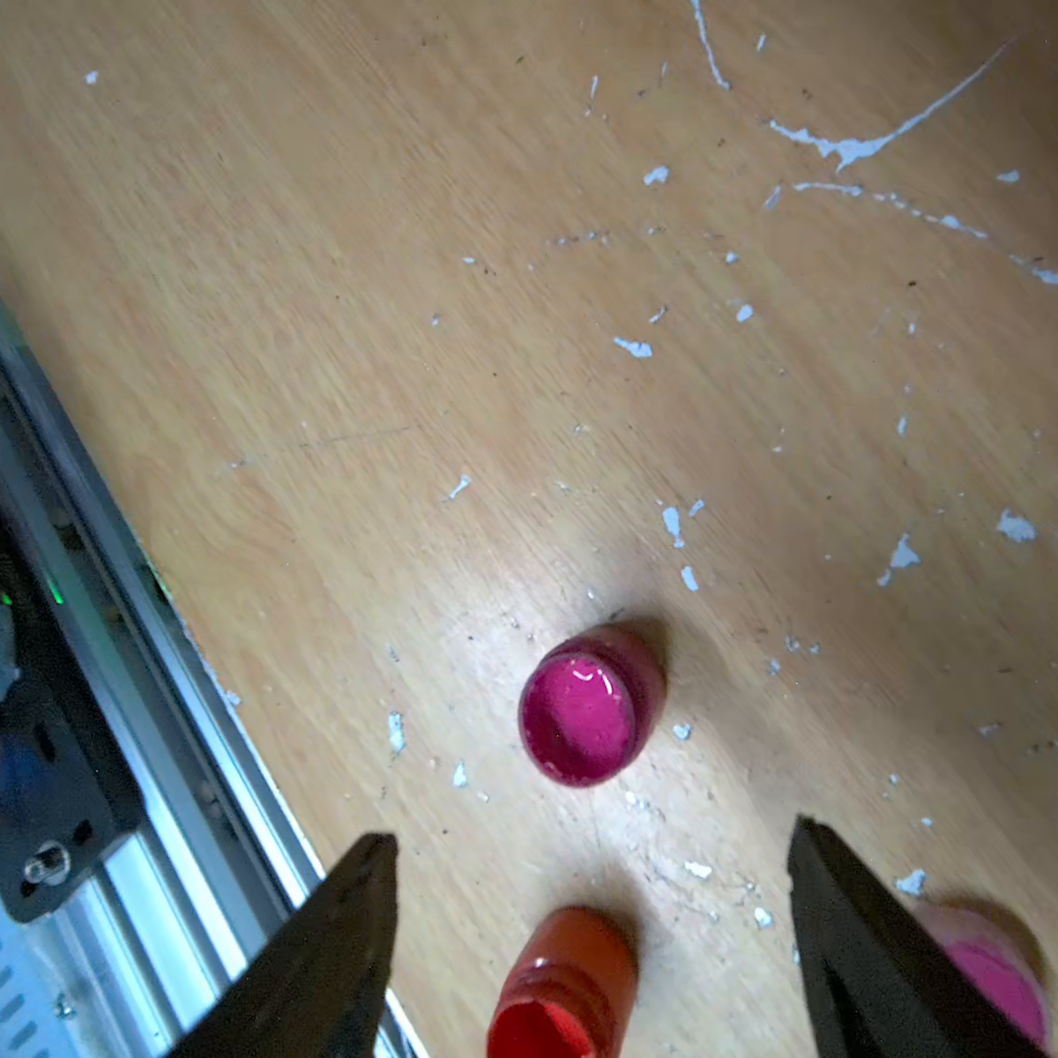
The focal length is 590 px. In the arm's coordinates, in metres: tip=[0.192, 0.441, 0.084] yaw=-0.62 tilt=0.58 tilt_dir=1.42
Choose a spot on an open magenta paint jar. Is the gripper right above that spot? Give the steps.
Open magenta paint jar: at (578, 711)
Spot straight below the gripper: (638, 763)
Offset right in the image ≈ -0.014 m
Offset up in the image ≈ 0.011 m
Image right, in the arm's axes = (cos(yaw), sin(yaw)) = (cos(-0.62), sin(-0.62)) = (0.814, -0.581)
Image up, in the arm's axes = (-sin(yaw), cos(yaw)) = (0.581, 0.814)
Move = offset right × image right + offset up × image up = -0.014 × (0.814, -0.581) + 0.011 × (0.581, 0.814) = (-0.005, 0.017) m
New position = tip + move = (0.192, 0.441) + (-0.005, 0.017) = (0.187, 0.458) m
Distance to move = √((-0.005)² + 0.017²) = 0.018 m
Lined up (within 0.02 m)? 0.018 < 0.02, so yes
